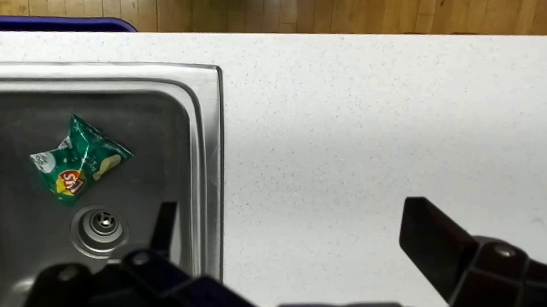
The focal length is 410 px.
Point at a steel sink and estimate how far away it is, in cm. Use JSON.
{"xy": [209, 139], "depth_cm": 60.8}
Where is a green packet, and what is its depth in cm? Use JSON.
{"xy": [78, 161], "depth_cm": 68.5}
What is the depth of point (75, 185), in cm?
68.8
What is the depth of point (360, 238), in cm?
67.7
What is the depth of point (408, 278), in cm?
70.5
